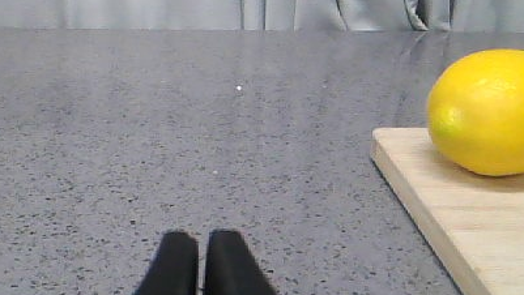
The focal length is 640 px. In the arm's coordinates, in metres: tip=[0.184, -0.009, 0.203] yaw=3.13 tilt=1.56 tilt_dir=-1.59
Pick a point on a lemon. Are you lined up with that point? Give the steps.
Lemon: at (506, 106)
Going straight down, the gripper lands: below the picture
Error right in the picture ≈ 0.147 m
Error up in the picture ≈ 0.185 m
Picture right, in the arm's axes = (cos(yaw), sin(yaw)) = (cos(3.13), sin(3.13)) = (-1.000, 0.012)
Picture up, in the arm's axes = (-sin(yaw), cos(yaw)) = (-0.012, -1.000)
Move = error right × picture right + error up × picture up = 0.147 × (-1.000, 0.012) + 0.185 × (-0.012, -1.000) = (-0.149, -0.183) m
Goal = tip + move = (0.184, -0.009) + (-0.149, -0.183) = (0.035, -0.192) m
Distance to move = √((-0.149)² + (-0.183)²) = 0.236 m
Lined up (within 0.02 m)? 0.236 ≥ 0.02, so no
